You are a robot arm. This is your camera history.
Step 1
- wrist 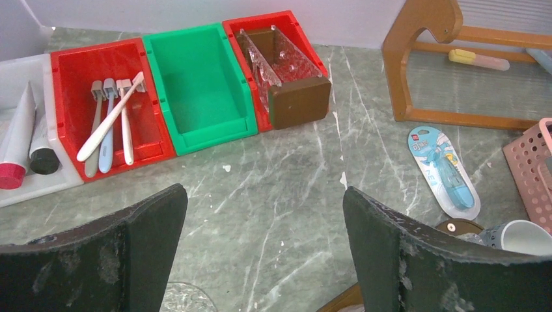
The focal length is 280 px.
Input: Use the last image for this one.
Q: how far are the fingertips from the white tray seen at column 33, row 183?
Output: 345 millimetres
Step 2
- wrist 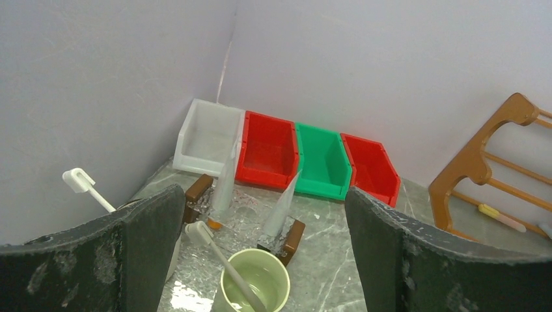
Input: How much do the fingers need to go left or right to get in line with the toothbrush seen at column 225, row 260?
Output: 55 millimetres to the left
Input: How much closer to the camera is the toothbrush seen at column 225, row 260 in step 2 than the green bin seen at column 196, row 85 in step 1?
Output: 134 millimetres
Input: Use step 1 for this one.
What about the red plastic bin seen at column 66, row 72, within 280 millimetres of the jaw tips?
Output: no
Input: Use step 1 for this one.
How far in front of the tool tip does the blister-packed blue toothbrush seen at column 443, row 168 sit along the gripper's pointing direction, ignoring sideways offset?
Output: 187 millimetres
